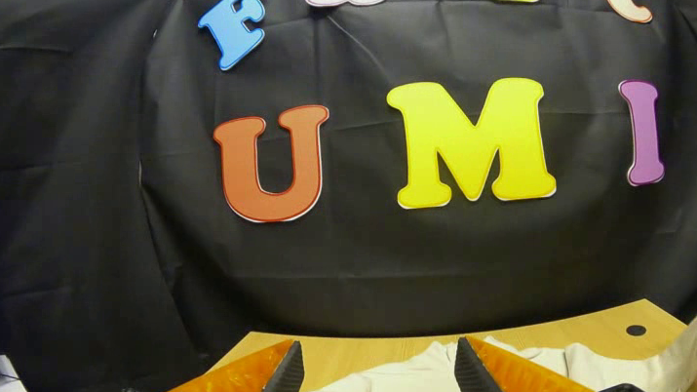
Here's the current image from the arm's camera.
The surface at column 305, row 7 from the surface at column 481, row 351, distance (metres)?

0.91 metres

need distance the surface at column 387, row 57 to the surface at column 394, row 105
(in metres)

0.14 metres

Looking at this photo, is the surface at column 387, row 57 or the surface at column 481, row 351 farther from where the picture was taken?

the surface at column 387, row 57

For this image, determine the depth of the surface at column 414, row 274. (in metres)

0.64 metres

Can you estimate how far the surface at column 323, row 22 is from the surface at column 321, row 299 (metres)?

0.79 metres

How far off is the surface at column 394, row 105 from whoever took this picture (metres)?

0.64 metres

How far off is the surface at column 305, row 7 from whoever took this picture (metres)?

0.71 metres

